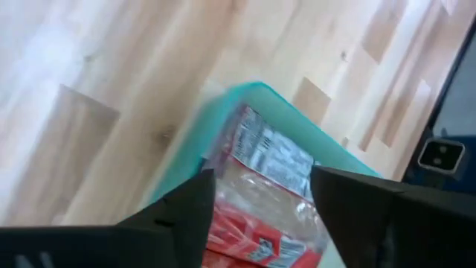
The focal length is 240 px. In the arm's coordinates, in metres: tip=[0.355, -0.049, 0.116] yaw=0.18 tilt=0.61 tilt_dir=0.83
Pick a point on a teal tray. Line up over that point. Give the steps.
Teal tray: pixel (186, 168)
Spot straight below the gripper: (189, 159)
Error right in the picture ≈ -0.003 m
Error up in the picture ≈ -0.008 m
Picture right, in the arm's axes = (cos(yaw), sin(yaw)) = (cos(0.18), sin(0.18)) = (0.984, 0.179)
Picture up, in the arm's axes = (-sin(yaw), cos(yaw)) = (-0.179, 0.984)
Move = error right × picture right + error up × picture up = -0.003 × (0.984, 0.179) + (-0.008) × (-0.179, 0.984) = (-0.002, -0.008) m
New position = tip + move = (0.355, -0.049) + (-0.002, -0.008) = (0.353, -0.057) m
Length of the move = √((-0.002)² + (-0.008)²) = 0.008 m
Lined up to begin with (within 0.02 m)? 0.008 < 0.02, so yes
